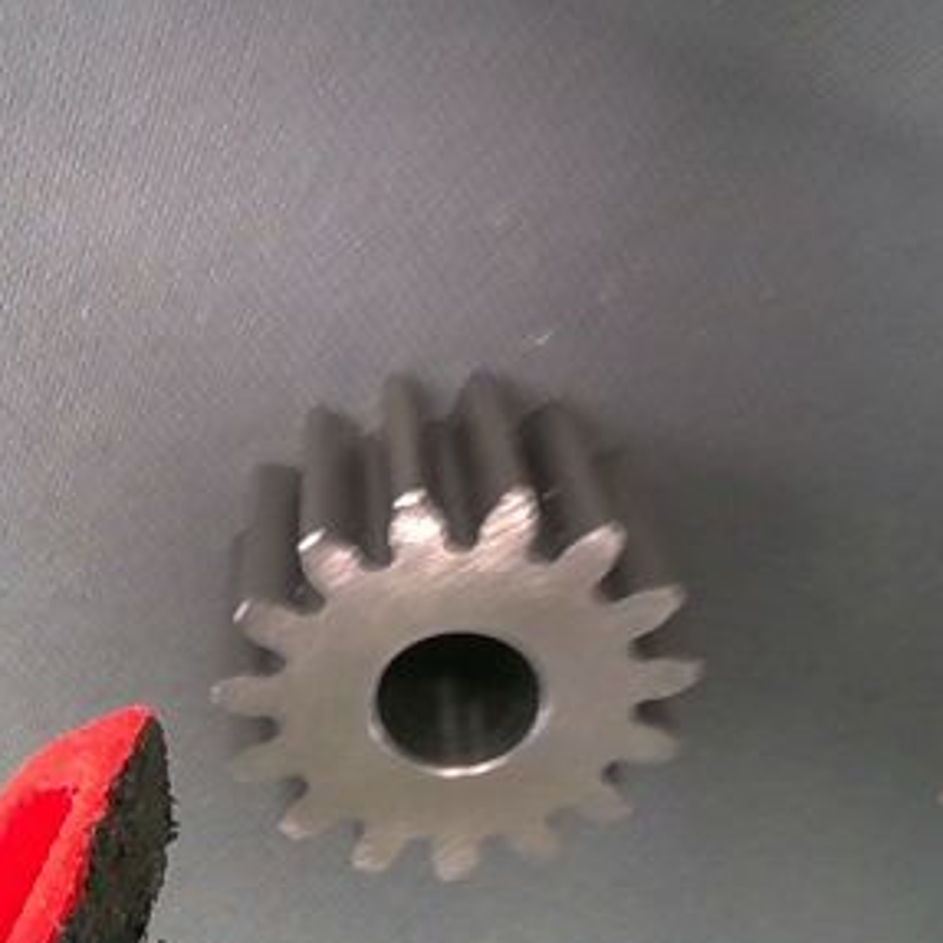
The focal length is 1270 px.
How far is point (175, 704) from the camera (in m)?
0.13
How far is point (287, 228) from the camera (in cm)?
11.3
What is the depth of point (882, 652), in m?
0.14
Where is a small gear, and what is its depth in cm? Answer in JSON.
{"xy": [455, 586], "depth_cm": 10.4}
